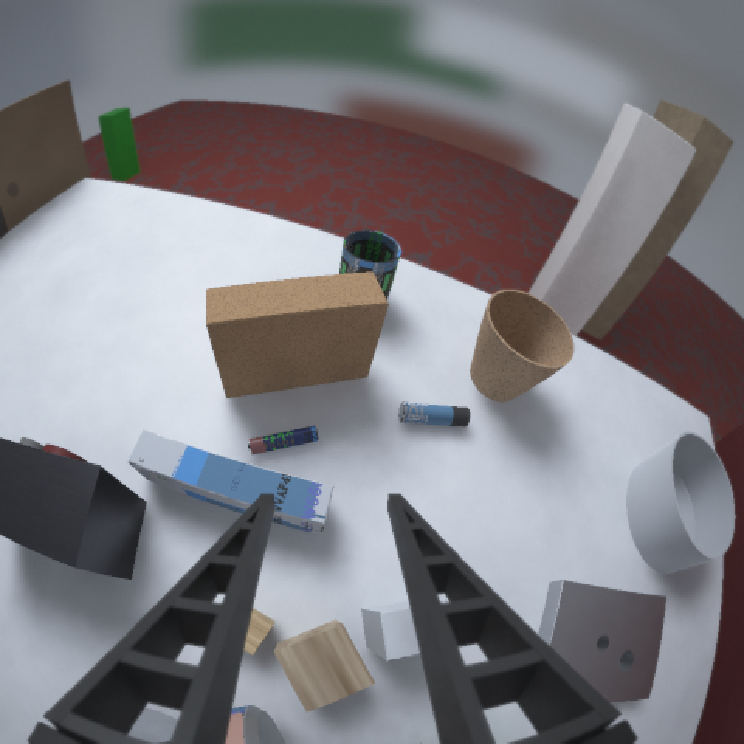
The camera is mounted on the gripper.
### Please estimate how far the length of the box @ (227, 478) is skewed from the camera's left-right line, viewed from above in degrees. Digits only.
9

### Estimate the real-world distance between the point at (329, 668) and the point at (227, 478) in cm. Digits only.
11

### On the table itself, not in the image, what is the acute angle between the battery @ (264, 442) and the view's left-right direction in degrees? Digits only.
20

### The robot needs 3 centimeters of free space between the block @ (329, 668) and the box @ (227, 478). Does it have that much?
Yep

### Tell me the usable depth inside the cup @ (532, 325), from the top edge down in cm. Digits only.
6

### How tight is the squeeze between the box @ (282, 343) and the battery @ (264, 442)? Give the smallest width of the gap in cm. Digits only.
3

